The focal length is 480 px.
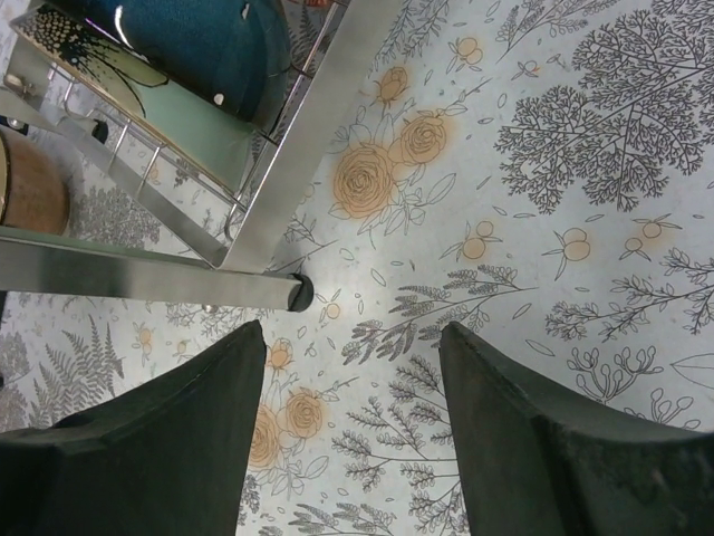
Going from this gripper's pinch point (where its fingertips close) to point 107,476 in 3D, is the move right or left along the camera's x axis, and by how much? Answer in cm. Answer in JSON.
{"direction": "left", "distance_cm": 2.8}

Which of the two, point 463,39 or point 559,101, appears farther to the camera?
point 463,39

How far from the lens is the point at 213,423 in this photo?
98 millimetres

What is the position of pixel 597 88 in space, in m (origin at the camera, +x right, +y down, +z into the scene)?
(0.109, -0.081, 0.219)

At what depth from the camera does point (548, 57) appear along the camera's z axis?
9.12 inches

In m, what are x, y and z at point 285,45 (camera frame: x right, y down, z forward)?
(-0.033, -0.101, 0.219)

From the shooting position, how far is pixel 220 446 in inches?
4.03

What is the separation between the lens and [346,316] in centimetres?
27.7

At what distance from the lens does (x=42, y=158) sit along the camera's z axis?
1.316 feet

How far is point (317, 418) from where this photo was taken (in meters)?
0.281

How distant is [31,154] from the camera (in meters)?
0.388

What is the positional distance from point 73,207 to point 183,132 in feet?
0.983

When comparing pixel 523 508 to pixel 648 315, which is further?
pixel 648 315

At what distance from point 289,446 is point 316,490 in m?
0.030

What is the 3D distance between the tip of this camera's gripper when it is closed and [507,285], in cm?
11.2

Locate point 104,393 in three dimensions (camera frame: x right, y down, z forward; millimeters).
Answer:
(-205, 102, 387)

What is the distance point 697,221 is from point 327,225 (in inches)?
7.17

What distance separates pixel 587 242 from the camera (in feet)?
0.708

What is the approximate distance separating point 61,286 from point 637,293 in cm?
22.8

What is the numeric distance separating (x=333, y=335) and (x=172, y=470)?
0.205m

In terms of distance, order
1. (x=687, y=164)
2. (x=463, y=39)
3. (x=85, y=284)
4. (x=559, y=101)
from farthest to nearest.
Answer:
(x=463, y=39) → (x=559, y=101) → (x=687, y=164) → (x=85, y=284)

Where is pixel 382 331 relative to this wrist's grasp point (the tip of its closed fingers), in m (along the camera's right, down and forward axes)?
(0.015, 0.014, 0.115)

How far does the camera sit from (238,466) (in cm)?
11.7

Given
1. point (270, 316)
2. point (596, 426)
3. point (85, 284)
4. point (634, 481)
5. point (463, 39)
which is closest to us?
point (634, 481)

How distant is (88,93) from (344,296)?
332 mm

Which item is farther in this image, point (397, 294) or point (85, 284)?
point (397, 294)

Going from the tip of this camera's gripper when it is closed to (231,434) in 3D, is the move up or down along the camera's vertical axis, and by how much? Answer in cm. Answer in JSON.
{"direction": "down", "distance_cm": 1.9}
